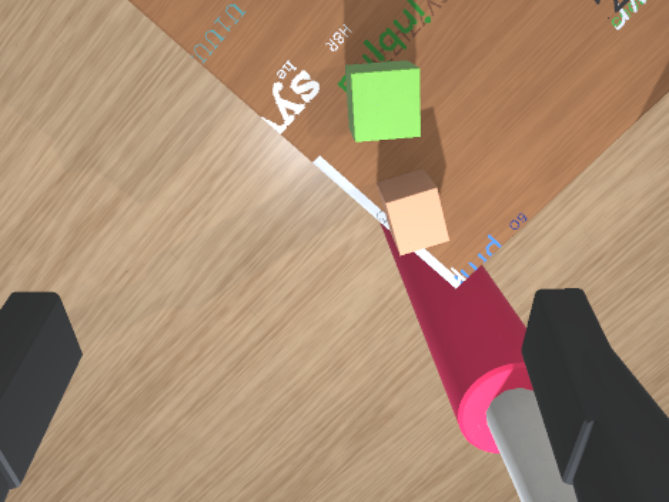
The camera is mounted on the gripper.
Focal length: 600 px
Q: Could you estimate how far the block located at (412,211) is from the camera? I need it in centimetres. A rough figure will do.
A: around 37 cm
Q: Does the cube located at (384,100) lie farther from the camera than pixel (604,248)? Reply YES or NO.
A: NO
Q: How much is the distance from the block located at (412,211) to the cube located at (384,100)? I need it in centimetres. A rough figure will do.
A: around 7 cm
